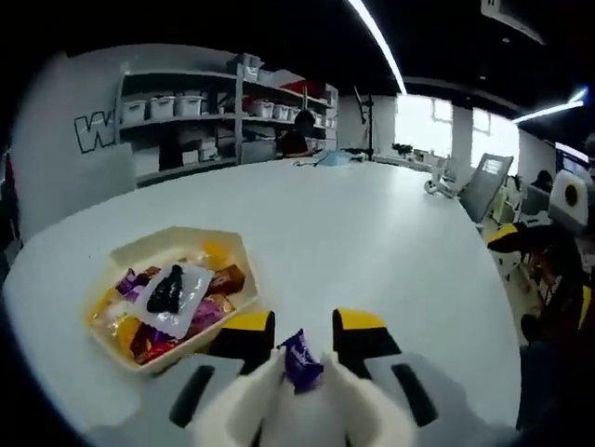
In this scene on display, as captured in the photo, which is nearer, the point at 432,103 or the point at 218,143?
the point at 218,143

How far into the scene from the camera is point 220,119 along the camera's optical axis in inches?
79.29

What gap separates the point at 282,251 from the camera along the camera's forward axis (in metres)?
0.258

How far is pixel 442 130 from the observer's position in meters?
3.748

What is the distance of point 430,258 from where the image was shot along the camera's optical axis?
0.240 m

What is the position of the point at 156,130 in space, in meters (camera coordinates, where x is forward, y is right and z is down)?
(1.642, -1.697, -1.098)

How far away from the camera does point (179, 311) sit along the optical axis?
0.115 m

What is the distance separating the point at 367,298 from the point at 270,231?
189mm

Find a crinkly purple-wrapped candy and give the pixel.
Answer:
(300, 358)

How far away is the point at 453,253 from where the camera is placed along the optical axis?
0.247m

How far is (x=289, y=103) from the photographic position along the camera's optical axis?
3352 mm

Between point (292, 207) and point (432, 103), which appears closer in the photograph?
point (292, 207)

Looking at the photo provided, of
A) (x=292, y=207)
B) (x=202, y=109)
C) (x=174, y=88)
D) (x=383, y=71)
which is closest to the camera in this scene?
(x=292, y=207)

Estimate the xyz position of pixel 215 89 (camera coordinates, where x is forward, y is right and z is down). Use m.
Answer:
(2.137, -1.237, -1.935)

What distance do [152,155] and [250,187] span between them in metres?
1.868

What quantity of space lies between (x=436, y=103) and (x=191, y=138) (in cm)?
566.3

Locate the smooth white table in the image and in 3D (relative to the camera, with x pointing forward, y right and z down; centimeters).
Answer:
[372, 242], at (28.6, 10.9, 2.8)

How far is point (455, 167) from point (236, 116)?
483.9 centimetres

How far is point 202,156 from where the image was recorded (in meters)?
2.140

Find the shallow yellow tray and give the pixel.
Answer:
(169,296)
